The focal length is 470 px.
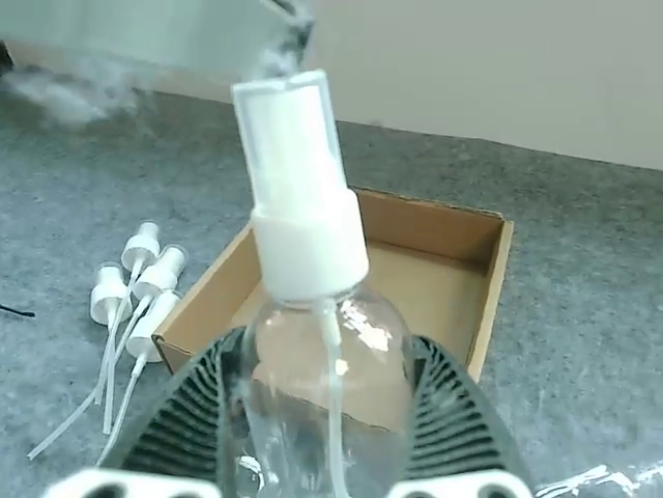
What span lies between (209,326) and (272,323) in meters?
0.174

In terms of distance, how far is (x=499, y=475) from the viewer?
0.072 m

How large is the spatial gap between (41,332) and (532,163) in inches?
15.12

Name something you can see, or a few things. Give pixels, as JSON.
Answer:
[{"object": "box", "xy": [487, 260]}, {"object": "clear bottle", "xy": [312, 416]}]

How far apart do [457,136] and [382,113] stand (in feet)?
0.245

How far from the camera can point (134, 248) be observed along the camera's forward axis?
0.307m

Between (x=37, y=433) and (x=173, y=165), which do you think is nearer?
(x=37, y=433)

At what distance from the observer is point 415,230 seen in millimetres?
312

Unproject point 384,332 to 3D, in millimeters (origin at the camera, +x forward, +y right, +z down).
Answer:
(97, 9, 17)

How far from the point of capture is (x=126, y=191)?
1.296ft

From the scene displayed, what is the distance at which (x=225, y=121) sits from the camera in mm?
484

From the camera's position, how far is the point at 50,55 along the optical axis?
587 millimetres

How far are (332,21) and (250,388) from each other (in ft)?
1.296

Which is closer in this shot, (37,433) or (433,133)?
(37,433)

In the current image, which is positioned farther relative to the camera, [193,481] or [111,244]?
[111,244]

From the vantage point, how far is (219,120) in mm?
486

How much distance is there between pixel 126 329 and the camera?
0.270m

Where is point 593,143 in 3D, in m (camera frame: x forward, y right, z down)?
(0.393, 0.209, -0.089)
